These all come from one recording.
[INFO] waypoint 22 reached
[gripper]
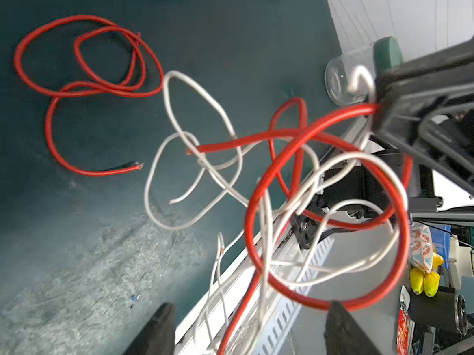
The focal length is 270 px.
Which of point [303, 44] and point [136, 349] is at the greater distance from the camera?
point [303, 44]

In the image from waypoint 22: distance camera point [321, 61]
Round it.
0.48m

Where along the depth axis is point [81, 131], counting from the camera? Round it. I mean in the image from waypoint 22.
0.20m

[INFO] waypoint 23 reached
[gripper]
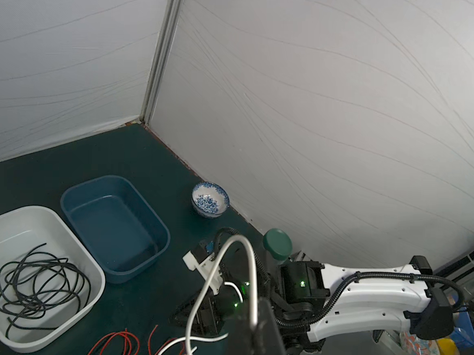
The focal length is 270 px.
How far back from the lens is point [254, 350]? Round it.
0.08m

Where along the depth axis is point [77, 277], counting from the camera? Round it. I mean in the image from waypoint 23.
0.59m

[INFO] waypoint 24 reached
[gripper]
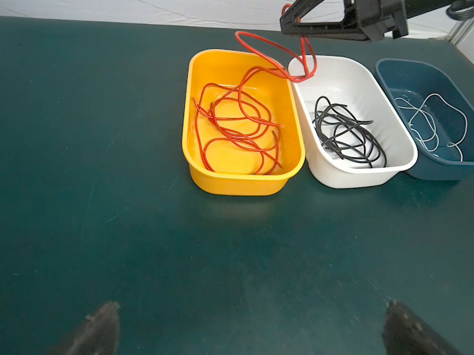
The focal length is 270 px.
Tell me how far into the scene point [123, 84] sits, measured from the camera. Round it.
0.48m

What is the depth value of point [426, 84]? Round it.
0.55m

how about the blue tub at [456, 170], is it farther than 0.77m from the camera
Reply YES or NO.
NO

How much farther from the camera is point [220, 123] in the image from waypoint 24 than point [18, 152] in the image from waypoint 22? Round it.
0.28m

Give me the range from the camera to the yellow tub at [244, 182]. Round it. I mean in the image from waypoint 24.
0.34m

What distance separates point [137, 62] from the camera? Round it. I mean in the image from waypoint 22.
0.23m

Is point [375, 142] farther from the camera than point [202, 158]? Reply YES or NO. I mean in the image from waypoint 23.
NO

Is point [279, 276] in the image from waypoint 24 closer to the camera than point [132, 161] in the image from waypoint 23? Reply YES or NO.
YES

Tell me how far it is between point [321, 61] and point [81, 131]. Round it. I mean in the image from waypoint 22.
0.42m

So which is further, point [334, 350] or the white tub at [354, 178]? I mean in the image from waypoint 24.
the white tub at [354, 178]

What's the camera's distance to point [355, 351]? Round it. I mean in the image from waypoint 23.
0.72m

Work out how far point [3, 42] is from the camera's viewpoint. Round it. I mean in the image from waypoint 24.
0.49m

